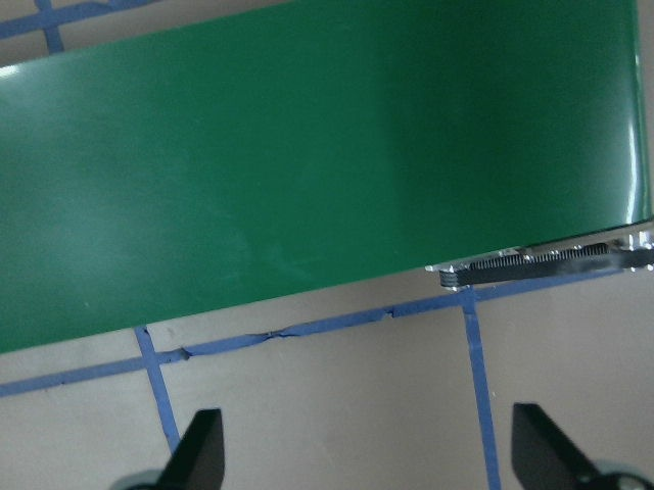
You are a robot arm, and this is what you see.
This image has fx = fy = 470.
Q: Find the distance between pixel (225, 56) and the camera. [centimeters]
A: Roughly 24.5 cm
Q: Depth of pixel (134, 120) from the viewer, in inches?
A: Roughly 9.9 in
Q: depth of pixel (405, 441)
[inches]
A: Roughly 14.6 in
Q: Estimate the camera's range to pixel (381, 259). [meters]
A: Roughly 0.266 m
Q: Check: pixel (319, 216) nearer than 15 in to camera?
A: Yes
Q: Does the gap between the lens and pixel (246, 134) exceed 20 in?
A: No
